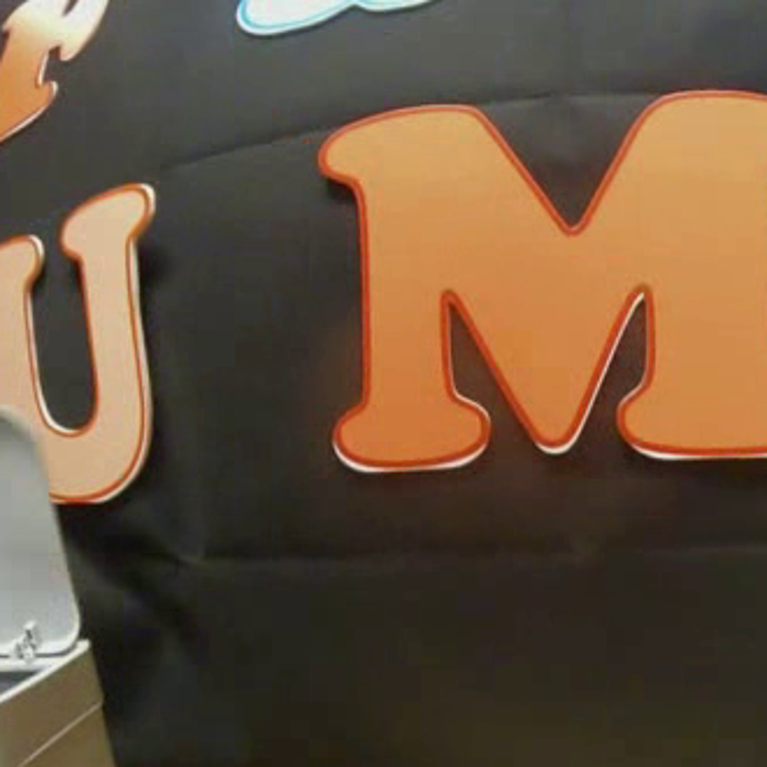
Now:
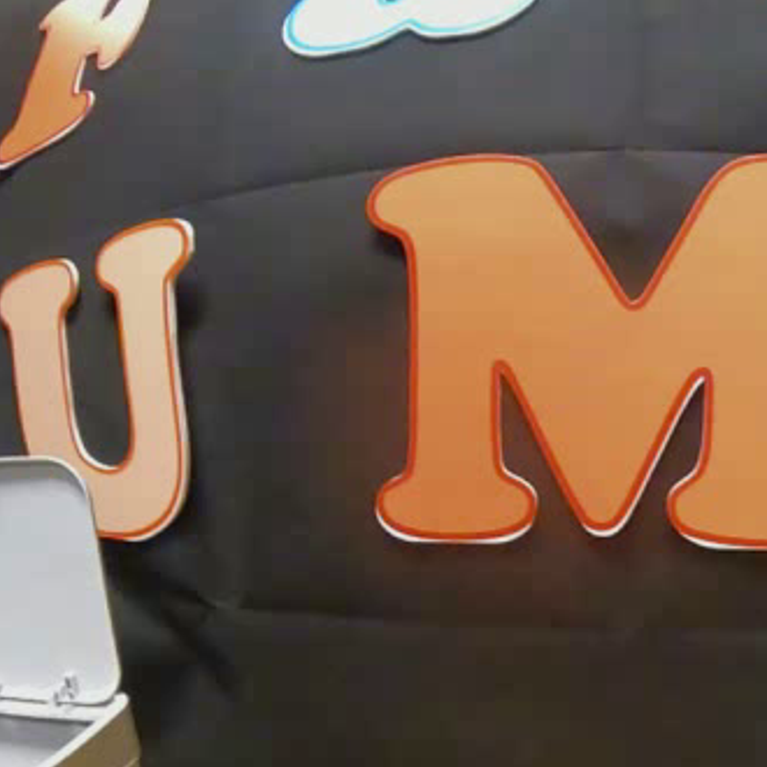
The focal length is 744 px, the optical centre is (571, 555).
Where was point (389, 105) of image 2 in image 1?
[339, 72]
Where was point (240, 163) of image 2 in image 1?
[199, 132]
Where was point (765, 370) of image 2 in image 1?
[702, 283]
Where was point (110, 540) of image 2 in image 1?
[72, 501]
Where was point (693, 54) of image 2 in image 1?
[620, 11]
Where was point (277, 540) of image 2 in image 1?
[237, 487]
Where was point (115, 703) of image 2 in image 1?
[75, 649]
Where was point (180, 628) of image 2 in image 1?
[147, 591]
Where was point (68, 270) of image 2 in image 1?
[33, 245]
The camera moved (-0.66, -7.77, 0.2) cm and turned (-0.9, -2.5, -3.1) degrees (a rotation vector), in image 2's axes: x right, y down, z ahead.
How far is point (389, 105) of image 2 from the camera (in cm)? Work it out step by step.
Match in image 1: (339, 72)
Lens distortion: too large to triangulate
Depth by eye ≈ 50.3 cm
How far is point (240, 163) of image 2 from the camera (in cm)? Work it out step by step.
Match in image 1: (199, 132)
Lens distortion: too large to triangulate
Depth by eye ≈ 53.2 cm
